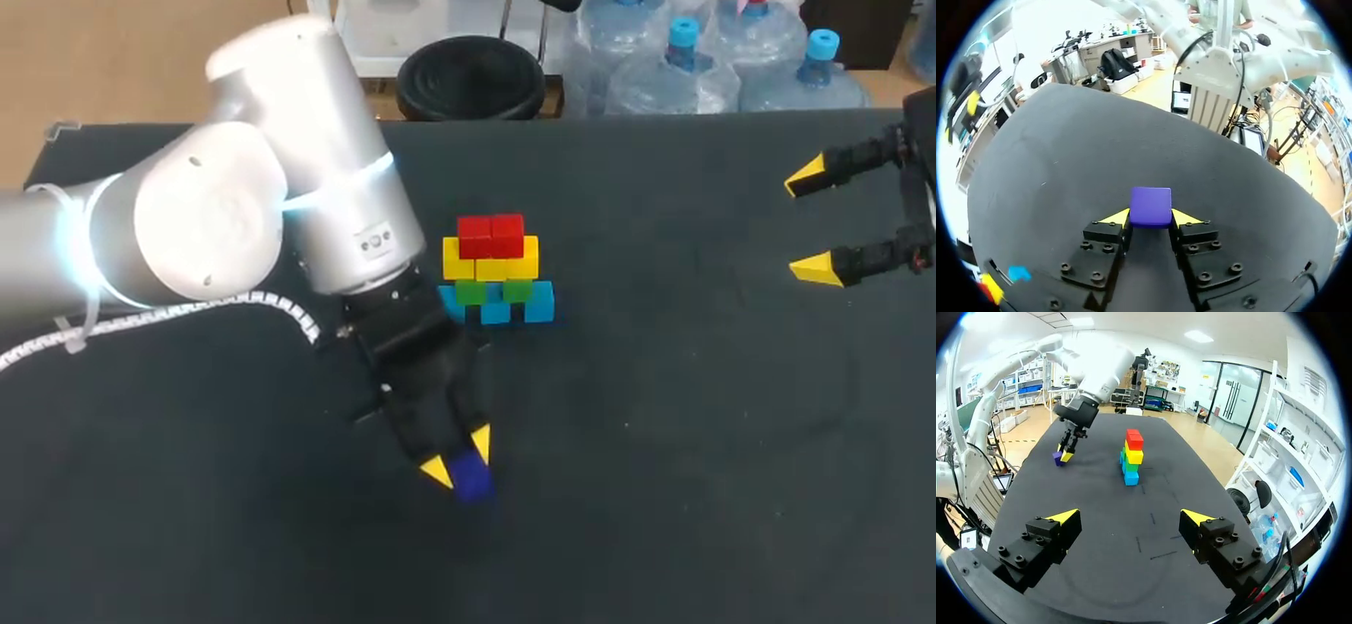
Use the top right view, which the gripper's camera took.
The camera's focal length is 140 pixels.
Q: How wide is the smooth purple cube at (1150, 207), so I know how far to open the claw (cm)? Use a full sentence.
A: A gripper closing on the smooth purple cube at (1150, 207) needs an opening of about 3.0 centimetres.
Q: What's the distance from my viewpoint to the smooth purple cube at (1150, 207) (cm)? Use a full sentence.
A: The smooth purple cube at (1150, 207) sits 9.4 centimetres from the camera.
